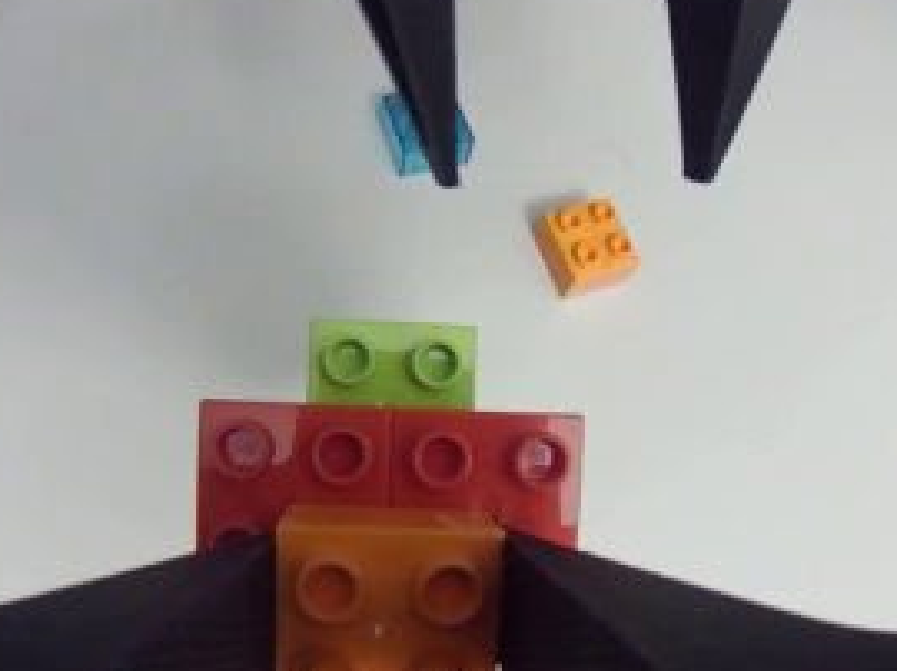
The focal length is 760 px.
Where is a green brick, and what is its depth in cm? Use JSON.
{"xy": [390, 360], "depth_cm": 14.4}
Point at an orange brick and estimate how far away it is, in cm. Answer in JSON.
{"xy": [390, 642], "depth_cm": 10.1}
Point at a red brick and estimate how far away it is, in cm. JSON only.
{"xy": [373, 466], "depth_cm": 12.2}
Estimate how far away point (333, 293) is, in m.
0.29
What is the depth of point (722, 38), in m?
0.17
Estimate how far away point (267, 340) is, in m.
0.28
